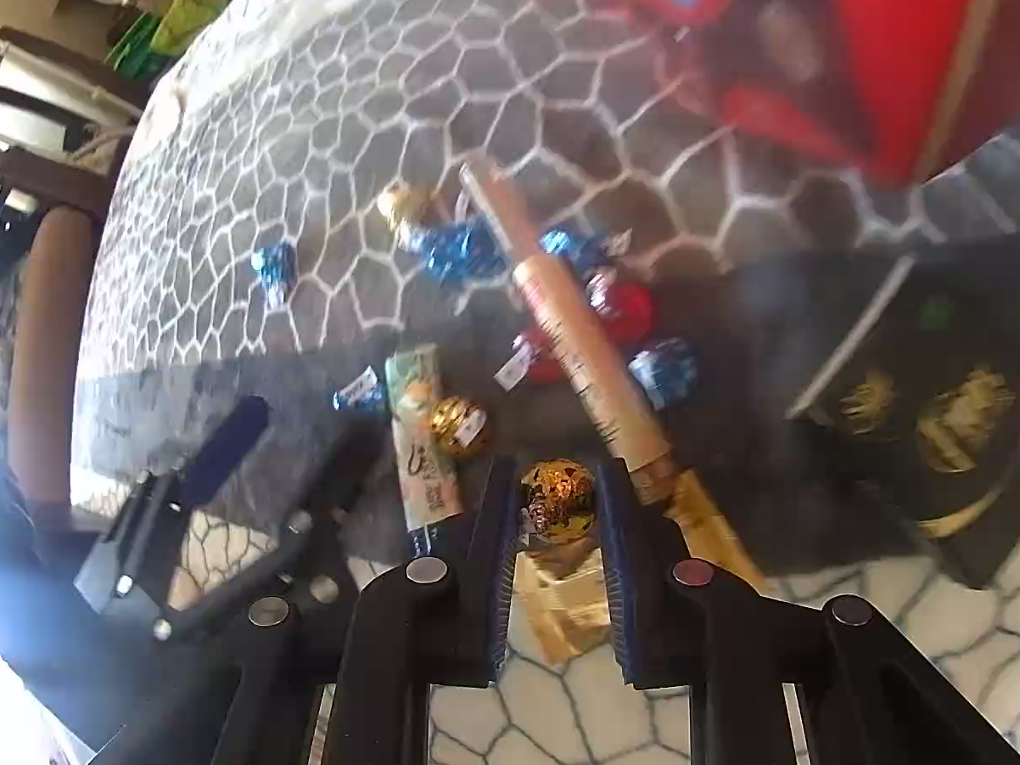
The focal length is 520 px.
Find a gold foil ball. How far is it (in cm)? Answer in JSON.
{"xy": [560, 491], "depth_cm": 11.7}
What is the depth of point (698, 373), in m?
0.154
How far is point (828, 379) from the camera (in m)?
0.113
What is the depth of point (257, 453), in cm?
23.1
